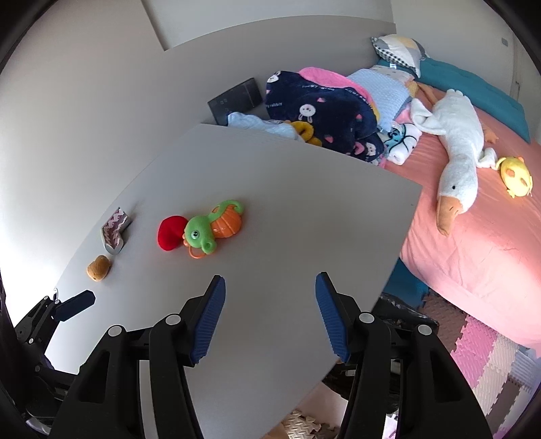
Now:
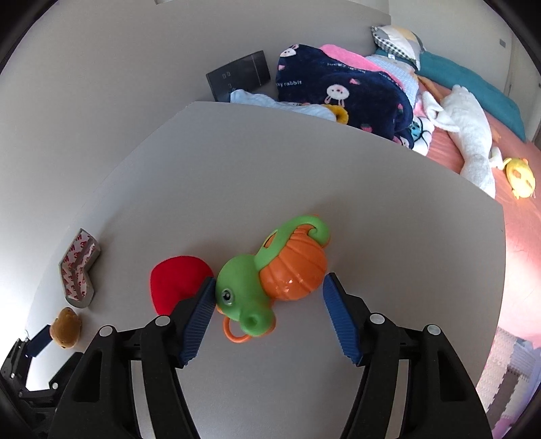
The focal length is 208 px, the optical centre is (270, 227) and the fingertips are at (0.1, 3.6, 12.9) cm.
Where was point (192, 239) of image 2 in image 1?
[185, 211]
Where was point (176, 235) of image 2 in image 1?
[176, 210]
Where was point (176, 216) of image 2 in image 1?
[177, 200]
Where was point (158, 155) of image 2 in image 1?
[170, 164]
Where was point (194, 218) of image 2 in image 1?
[187, 200]
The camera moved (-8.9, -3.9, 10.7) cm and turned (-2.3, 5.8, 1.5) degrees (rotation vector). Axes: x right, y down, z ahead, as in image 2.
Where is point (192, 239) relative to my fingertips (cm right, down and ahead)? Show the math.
Same point in image 1: (185, 211)
Lens distortion: too large to triangulate
Estimated depth ≈ 15.5 cm
Right of the camera ≈ -6.1 cm
Down from the camera ≈ 1.0 cm
From the fingertips = (right, down, depth) - fingertips = (-6.1, 1.0, 15.5) - (0.1, 3.6, 12.9) = (-6.2, -2.6, 2.6) cm
Would closing now pinch that exact spot? no
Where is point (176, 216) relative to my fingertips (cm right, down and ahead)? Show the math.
Same point in image 1: (177, 200)
Lens distortion: too large to triangulate
Estimated depth ≈ 17.1 cm
Right of the camera ≈ -8.3 cm
Down from the camera ≈ -0.9 cm
From the fingertips = (right, down, depth) - fingertips = (-8.3, -0.9, 17.1) - (0.1, 3.6, 12.9) = (-8.4, -4.5, 4.2) cm
Would closing now pinch that exact spot? no
